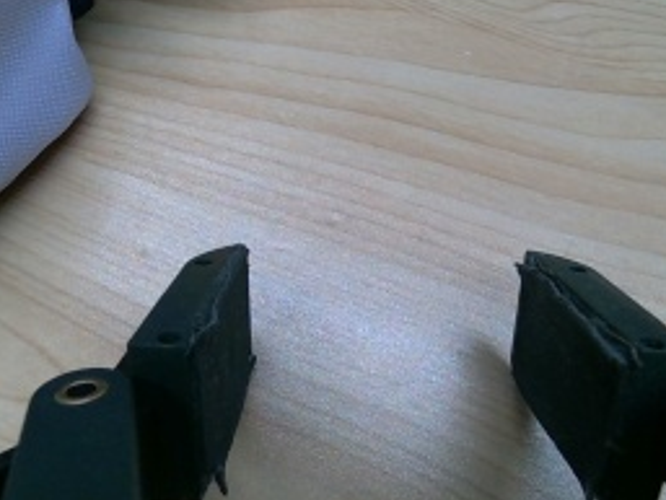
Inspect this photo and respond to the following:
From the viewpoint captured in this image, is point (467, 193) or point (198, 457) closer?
point (198, 457)

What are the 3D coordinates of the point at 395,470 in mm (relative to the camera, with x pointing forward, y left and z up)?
(98, -11, -39)

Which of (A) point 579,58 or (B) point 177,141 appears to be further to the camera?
(A) point 579,58

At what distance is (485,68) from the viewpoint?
154 mm

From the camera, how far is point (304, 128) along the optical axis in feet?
0.460

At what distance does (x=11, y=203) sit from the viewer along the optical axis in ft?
0.413

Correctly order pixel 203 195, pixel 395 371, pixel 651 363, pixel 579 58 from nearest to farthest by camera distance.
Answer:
pixel 651 363, pixel 395 371, pixel 203 195, pixel 579 58

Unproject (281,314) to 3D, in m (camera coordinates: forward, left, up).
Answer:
(0.113, 0.010, -0.013)

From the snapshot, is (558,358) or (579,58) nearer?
(558,358)

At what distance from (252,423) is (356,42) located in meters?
0.107

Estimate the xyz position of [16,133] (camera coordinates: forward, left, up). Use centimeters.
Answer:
(12.2, 6.7, 2.5)

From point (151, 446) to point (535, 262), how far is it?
62 millimetres

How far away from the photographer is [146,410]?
0.219 ft

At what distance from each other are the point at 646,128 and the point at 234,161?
0.105 meters

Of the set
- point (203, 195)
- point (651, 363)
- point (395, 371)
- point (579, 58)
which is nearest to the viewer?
point (651, 363)

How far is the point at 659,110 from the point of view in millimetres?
148

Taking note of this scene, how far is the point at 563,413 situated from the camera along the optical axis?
7.8 centimetres

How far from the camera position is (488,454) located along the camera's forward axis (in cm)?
10.0

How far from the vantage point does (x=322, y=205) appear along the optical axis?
5.04 inches

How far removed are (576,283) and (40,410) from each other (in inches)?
2.80

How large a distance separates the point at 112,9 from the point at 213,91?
45 mm

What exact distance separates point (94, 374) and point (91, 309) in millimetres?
51

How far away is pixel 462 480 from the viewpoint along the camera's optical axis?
0.097 m
